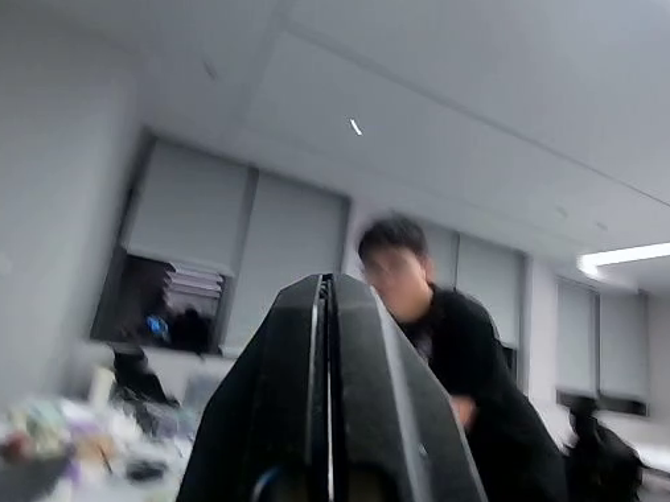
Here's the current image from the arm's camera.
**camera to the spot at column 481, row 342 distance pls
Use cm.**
100.7 cm.

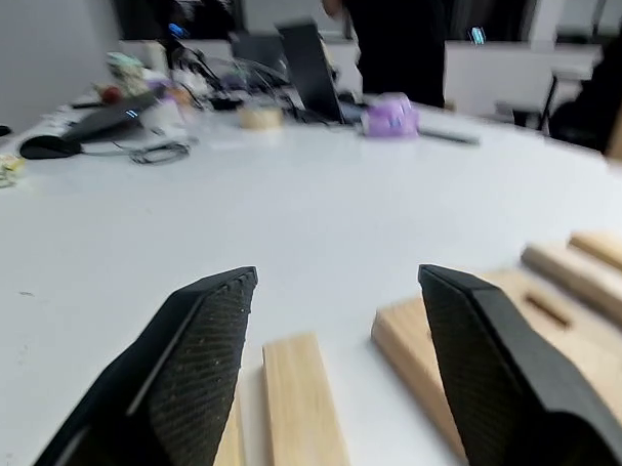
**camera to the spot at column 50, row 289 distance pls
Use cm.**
27.1 cm.

